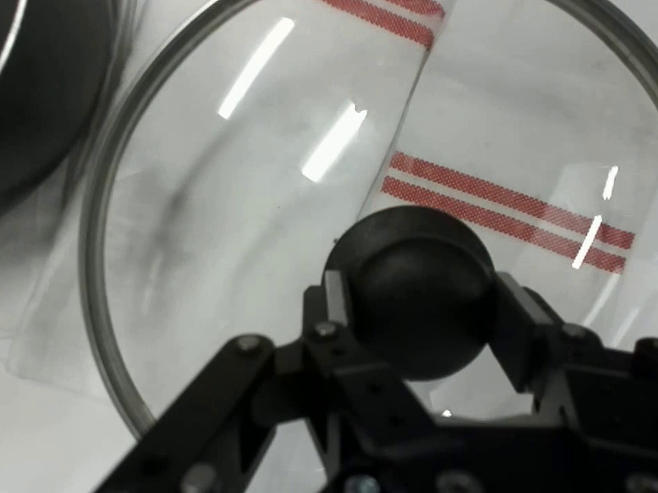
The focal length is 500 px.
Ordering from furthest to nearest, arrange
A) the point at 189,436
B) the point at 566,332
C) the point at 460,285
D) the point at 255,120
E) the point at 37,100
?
1. the point at 255,120
2. the point at 37,100
3. the point at 460,285
4. the point at 566,332
5. the point at 189,436

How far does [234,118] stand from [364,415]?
215 millimetres

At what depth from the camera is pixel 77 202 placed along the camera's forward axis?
0.273 metres

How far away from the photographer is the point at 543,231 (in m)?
0.282

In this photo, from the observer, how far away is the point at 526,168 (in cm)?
28.1

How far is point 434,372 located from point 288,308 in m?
0.132

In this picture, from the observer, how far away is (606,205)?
0.284m

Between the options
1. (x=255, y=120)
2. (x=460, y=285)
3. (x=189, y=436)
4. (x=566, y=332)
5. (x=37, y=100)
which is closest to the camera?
(x=189, y=436)

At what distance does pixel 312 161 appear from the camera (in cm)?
27.5

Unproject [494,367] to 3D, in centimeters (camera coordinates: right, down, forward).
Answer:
(9.4, 6.9, 28.6)

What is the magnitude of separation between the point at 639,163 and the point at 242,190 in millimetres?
223

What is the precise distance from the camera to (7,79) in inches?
7.08

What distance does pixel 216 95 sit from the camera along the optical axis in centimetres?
27.0

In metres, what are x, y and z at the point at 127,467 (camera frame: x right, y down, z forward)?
(-0.033, 0.036, 0.082)

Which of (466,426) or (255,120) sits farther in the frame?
(255,120)

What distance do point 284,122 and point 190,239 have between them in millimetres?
82

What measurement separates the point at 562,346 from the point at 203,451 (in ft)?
0.284

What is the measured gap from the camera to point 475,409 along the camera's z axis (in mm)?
286

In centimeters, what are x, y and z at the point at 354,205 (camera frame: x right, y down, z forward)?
(1.4, -2.2, 27.7)

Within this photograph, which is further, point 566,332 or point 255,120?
point 255,120

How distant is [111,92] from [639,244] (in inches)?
11.90

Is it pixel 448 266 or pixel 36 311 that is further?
pixel 36 311

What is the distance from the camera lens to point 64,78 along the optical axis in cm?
22.1
